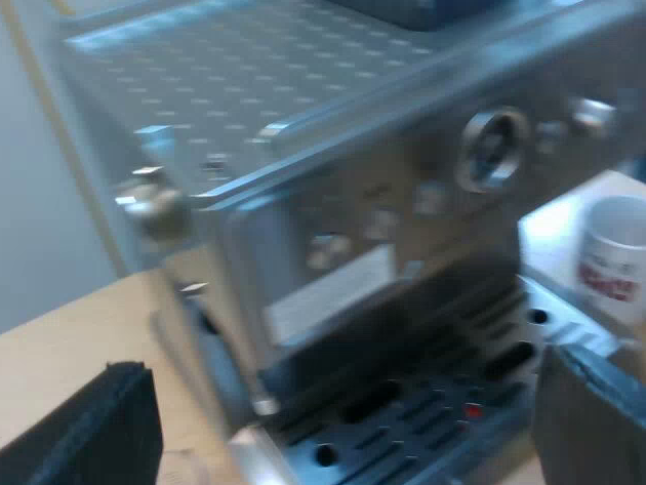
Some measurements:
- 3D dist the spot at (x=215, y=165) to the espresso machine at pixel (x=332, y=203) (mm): 51
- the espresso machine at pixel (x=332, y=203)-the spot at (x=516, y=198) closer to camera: espresso machine at pixel (x=332, y=203)
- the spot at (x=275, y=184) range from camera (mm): 242
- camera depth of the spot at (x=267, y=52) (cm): 35
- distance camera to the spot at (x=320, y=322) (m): 0.29
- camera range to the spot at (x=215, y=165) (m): 0.26
